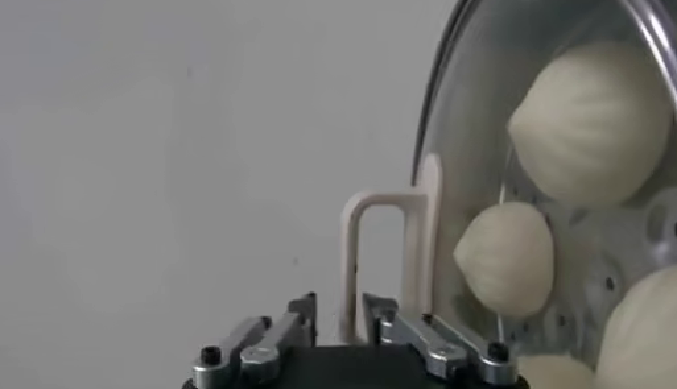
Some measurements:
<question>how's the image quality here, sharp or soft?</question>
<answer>It's a bit soft and low-res, but the main shapes are still clear.</answer>
<question>Give the depth of the lid handle seen at (x=387, y=253) relative to the camera.</question>
<answer>54.3 cm</answer>
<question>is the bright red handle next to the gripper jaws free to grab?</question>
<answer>the handle there is off-white, not red</answer>
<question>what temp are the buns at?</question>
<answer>can't tell from a photo</answer>
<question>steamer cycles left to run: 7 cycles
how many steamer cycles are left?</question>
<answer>7 cycles</answer>
